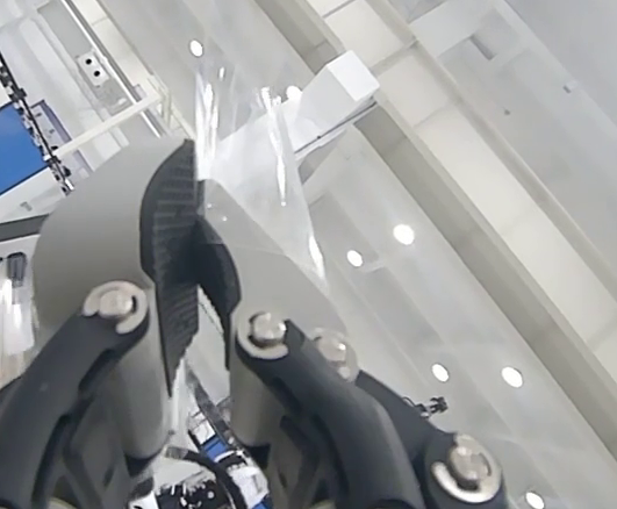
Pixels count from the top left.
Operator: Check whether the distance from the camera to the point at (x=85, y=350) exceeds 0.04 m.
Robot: Yes
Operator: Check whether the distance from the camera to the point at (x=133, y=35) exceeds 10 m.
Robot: No
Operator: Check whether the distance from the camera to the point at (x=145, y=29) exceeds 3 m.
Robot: Yes
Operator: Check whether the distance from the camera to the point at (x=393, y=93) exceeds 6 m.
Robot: No
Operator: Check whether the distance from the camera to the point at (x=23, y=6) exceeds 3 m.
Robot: Yes
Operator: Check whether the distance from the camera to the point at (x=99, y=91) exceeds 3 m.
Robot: Yes
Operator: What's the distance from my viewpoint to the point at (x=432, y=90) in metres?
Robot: About 4.22 m
